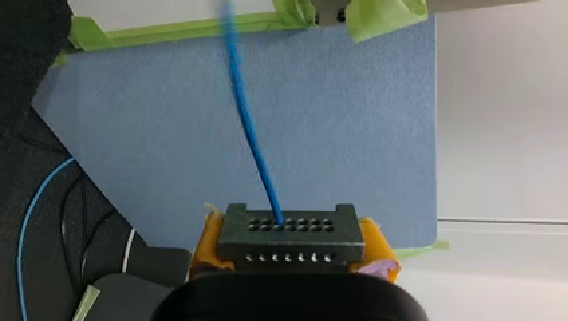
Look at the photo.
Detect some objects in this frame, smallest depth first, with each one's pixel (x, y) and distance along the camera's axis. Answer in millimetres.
1. green tape: [271, 20]; 435 mm
2. green tape: [86, 35]; 518 mm
3. green tape: [60, 59]; 565 mm
4. green tape: [403, 254]; 782 mm
5. green tape: [91, 293]; 836 mm

